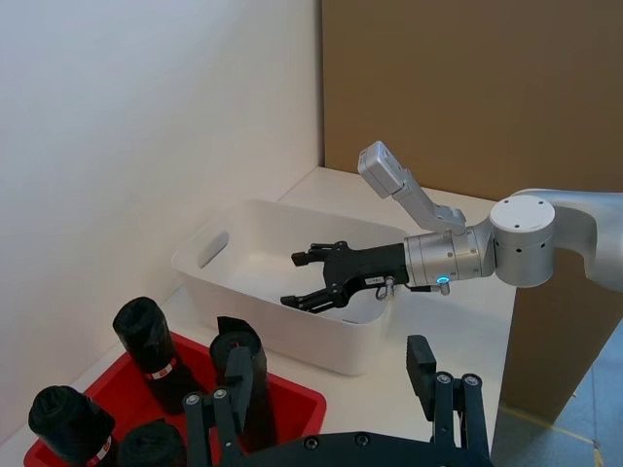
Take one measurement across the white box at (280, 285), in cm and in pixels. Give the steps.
Physical span ≈ 22.5 cm
Opposite edges: (267, 348), (298, 207)
Apparent span = sqrt((298 - 267)^2 + (348 - 207)^2) = 144 px
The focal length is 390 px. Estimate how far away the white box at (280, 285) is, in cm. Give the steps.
Distance = focal length * physical span / apparent span = 390 * 22.5 / 144 = 60.9 cm
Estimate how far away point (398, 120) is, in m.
0.835
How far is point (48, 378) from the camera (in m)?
0.470
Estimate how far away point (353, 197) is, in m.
0.859
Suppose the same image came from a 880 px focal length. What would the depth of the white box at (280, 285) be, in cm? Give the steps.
Distance = focal length * physical span / apparent span = 880 * 22.5 / 144 = 137.5 cm
